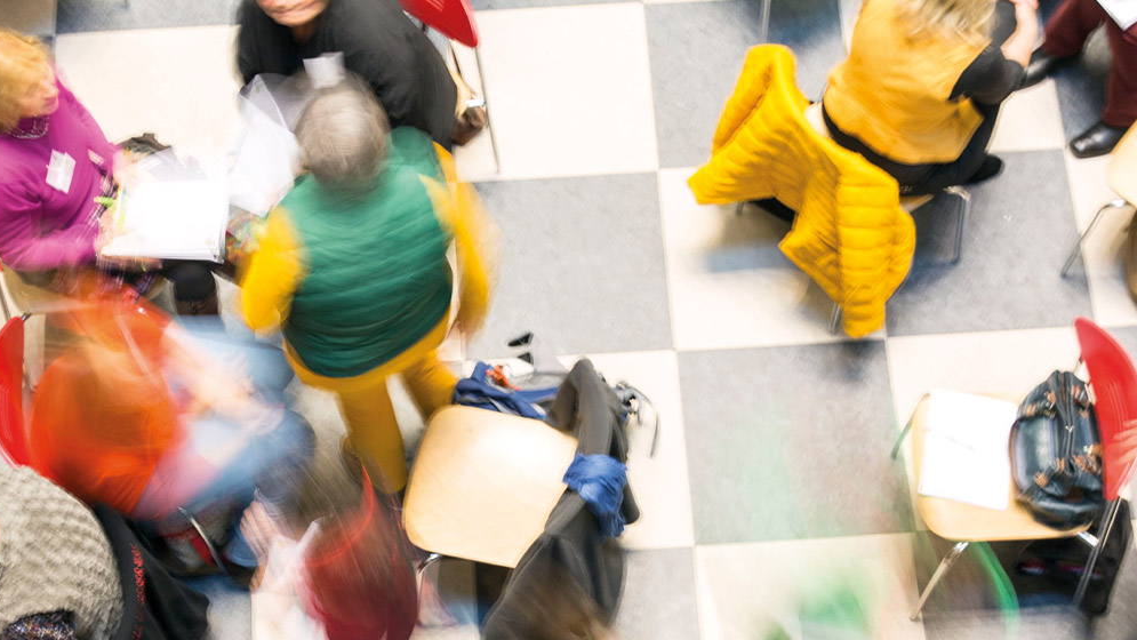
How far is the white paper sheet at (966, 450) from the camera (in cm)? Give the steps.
Edge pixels: (967, 393), (967, 504)
Real size ≈ 27.5 cm
Size in the image = 504 - 393 = 111 px
Focal length ≈ 1320 px
Depth = focal length * real size / size in the image = 1320 * 27.5 / 111 = 327.0 cm
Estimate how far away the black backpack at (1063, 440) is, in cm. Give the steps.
Edge pixels: (1054, 371), (1066, 530)
Real size ≈ 38.0 cm
Size in the image = sqrt((1066 - 1054)^2 + (530 - 371)^2) = 159 px
Depth = focal length * real size / size in the image = 1320 * 38.0 / 159 = 315.5 cm
